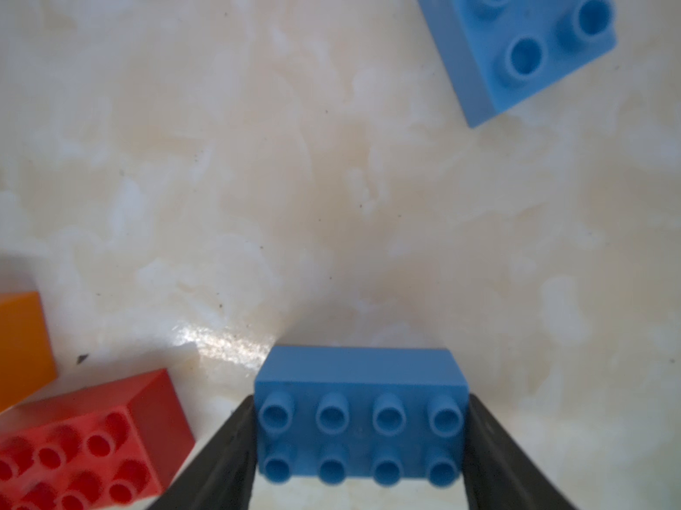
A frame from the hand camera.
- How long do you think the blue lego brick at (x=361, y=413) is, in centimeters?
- 5.8 cm.
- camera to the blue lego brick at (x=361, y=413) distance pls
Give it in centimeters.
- 8.5 cm.
